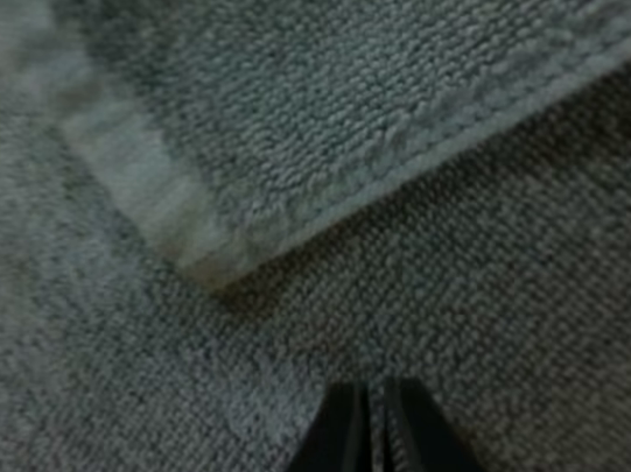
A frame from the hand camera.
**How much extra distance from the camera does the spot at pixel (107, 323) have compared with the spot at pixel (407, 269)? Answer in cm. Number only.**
2.1

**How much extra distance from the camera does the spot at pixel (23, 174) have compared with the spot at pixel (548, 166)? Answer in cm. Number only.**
3.1

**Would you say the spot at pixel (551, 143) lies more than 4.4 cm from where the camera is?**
yes

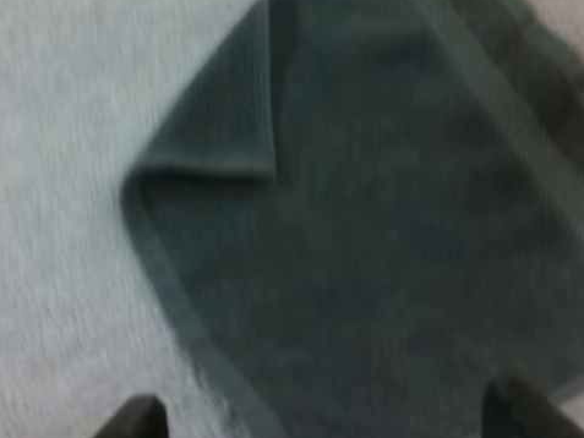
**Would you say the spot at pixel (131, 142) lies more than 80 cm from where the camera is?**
no

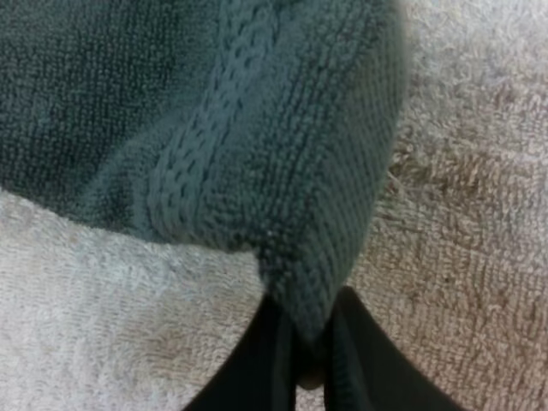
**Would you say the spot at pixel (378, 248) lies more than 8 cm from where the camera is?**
yes

